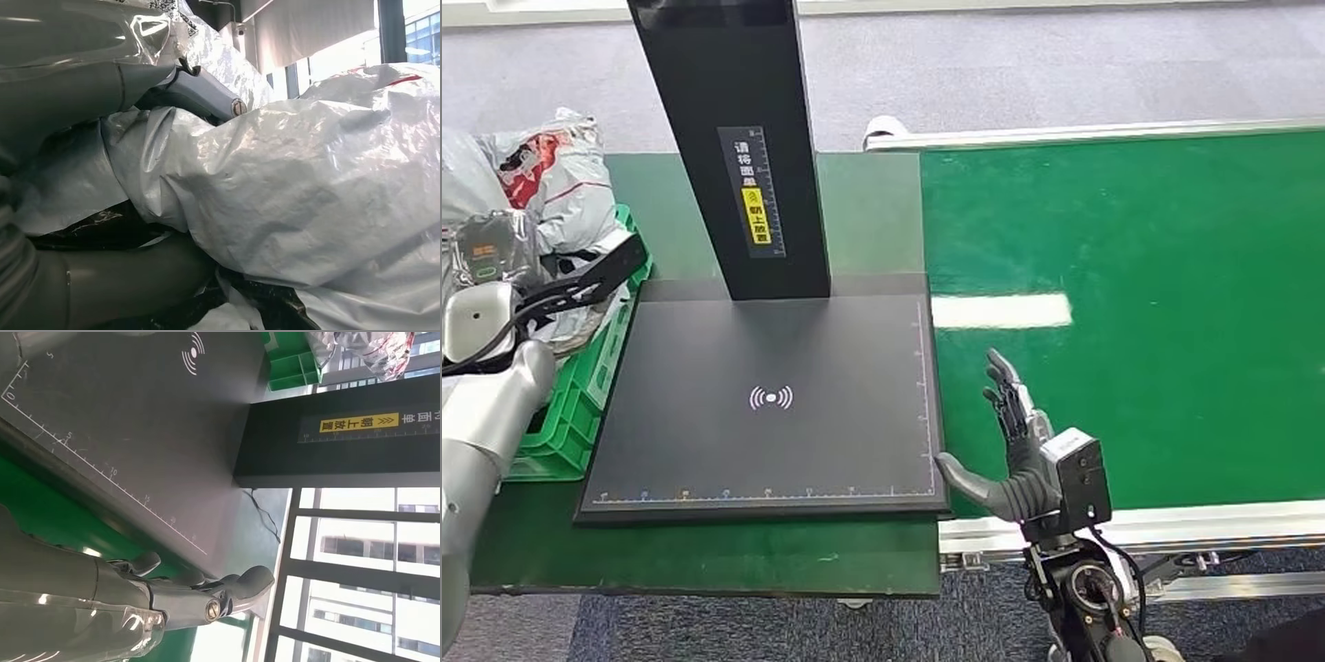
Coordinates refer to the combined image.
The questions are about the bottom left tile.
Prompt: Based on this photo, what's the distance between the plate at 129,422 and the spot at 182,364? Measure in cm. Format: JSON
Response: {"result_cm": 10.8}

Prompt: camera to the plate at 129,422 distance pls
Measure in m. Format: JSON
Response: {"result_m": 0.251}

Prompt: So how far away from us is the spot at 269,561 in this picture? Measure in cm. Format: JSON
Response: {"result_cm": 59.4}

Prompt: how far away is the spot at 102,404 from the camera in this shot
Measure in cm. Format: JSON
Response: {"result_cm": 22.6}

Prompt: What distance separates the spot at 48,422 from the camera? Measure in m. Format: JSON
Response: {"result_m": 0.188}

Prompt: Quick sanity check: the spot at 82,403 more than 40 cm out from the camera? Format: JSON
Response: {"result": false}

